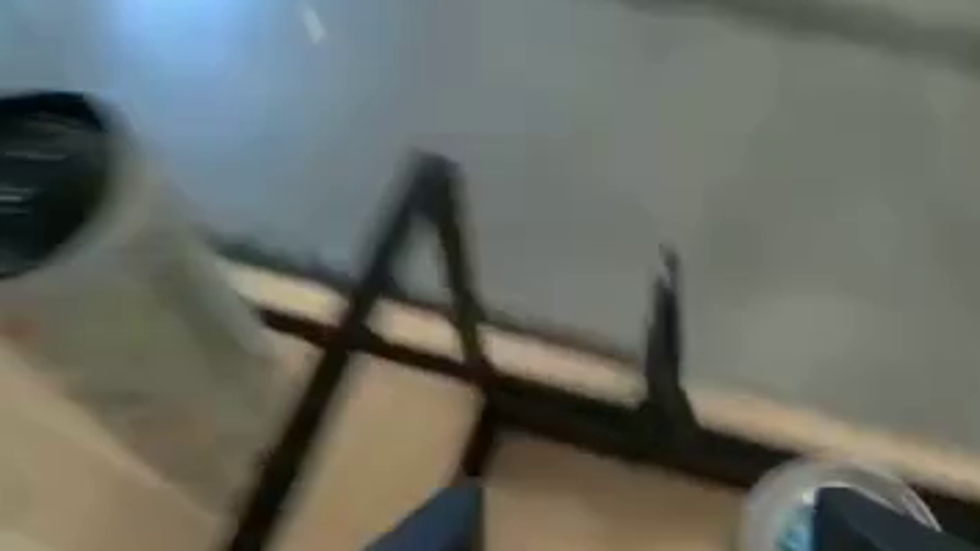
Estimate the sideways and vertical offset of the canned beverage at (37, 222) from the gripper's line of sight. Measure in m. Leave out the unit. Count right and down as positive.
-0.135, -0.016
How far to go forward till I'm level with the canned beverage at (37, 222) in m? Leave out the unit.
0.104
